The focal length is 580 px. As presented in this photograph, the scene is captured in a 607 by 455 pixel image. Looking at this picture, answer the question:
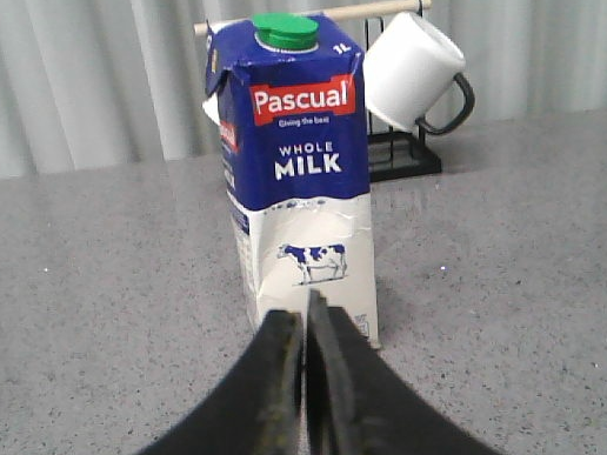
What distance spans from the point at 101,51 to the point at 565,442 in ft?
2.153

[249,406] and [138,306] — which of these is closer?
[249,406]

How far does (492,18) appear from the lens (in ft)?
2.429

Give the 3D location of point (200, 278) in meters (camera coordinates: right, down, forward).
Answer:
(-0.084, 0.041, 0.474)

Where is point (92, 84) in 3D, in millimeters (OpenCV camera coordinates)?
(-265, -180, 723)

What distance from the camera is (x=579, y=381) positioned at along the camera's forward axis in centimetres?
32.7

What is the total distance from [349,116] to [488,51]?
543 mm

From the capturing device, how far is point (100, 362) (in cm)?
39.0

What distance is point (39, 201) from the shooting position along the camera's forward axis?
0.671 m

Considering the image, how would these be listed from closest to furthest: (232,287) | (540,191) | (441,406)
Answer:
(441,406), (232,287), (540,191)

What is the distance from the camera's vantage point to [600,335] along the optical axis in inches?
14.16

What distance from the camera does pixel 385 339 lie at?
378 millimetres

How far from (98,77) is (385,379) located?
72.1cm

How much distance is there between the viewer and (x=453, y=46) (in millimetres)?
577

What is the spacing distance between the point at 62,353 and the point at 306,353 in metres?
0.337

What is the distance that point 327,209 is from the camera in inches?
12.39

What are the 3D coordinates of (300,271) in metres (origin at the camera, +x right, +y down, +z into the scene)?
(-0.002, 0.025, 0.325)

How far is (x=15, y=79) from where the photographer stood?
72.6 cm

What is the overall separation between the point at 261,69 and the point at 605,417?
9.80 inches

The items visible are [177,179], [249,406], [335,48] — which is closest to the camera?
[249,406]

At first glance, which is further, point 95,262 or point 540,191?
point 540,191

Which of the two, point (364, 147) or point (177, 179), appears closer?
point (364, 147)

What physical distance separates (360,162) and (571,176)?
14.08 inches
